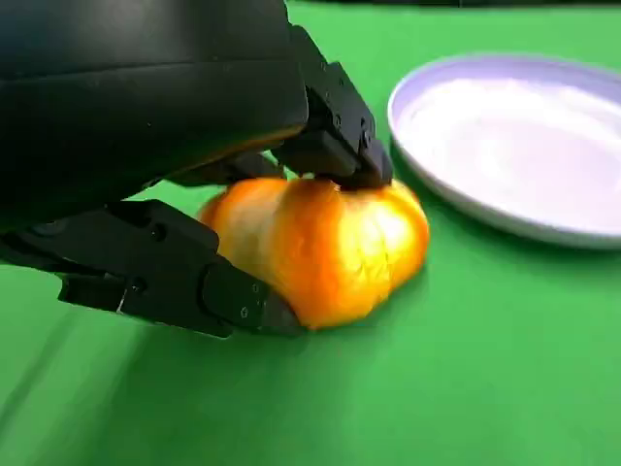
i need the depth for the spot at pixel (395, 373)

Approximately 0.144 m

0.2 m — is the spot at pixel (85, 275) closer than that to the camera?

Yep

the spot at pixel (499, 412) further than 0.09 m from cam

Yep

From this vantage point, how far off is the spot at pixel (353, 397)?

Approximately 0.138 m

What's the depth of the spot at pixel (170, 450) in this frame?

Approximately 0.127 m

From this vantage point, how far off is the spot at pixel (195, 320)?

Approximately 0.100 m

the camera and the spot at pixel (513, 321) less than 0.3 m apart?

Yep

